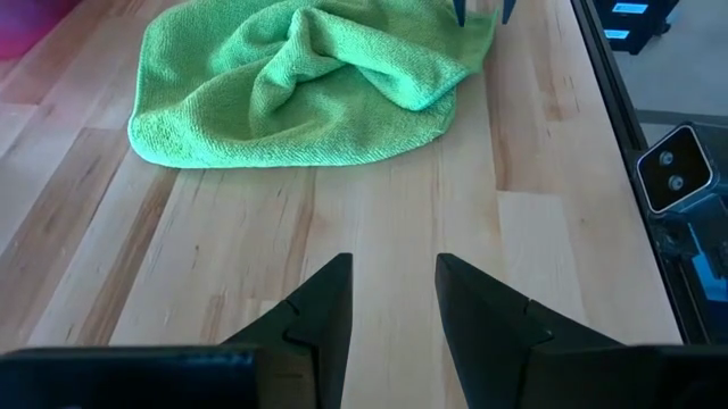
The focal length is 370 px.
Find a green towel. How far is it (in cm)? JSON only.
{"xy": [289, 83], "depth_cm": 27.7}
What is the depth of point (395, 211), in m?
0.24
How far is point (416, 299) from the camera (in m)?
0.21
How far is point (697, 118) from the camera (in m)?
1.44
